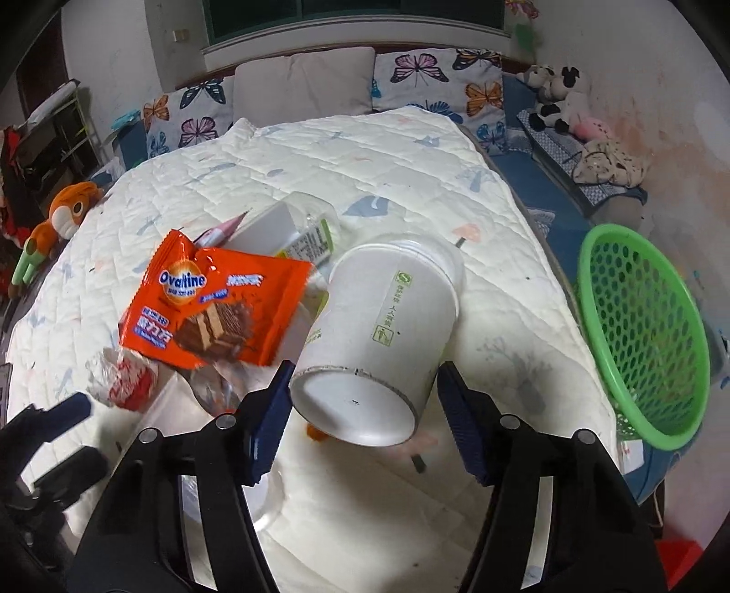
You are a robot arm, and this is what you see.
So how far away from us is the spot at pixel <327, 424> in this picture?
10.6 cm
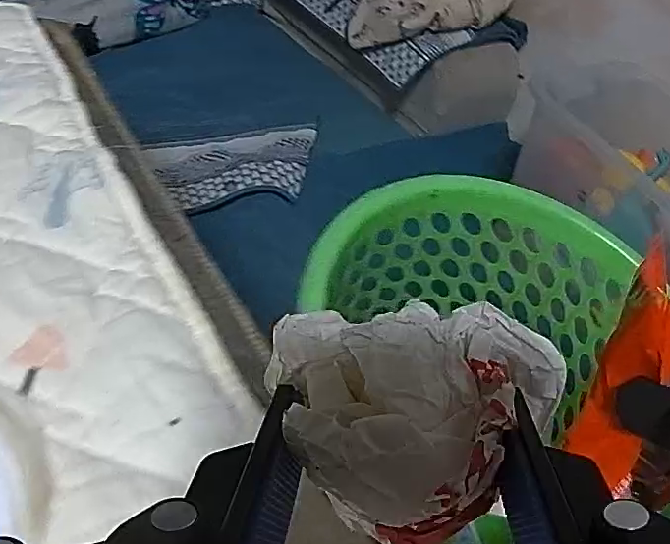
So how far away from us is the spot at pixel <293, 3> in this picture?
111.6 cm
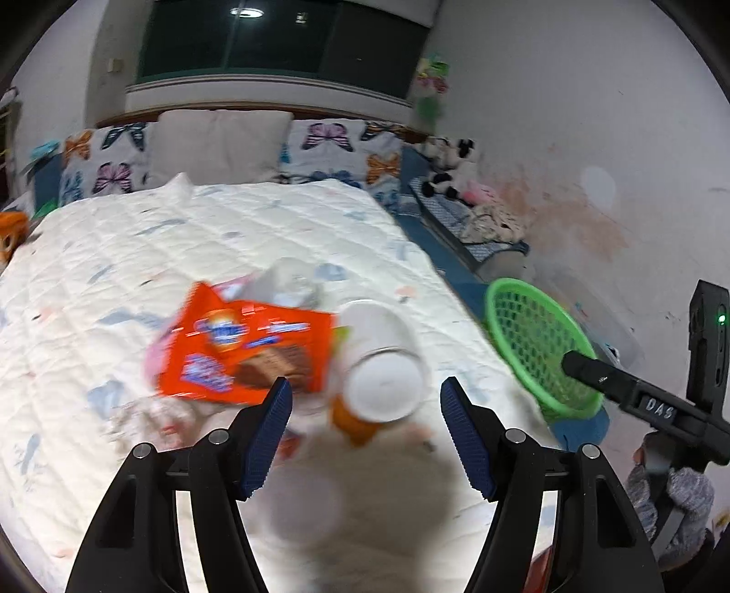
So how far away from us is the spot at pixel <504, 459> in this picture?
6.7 cm
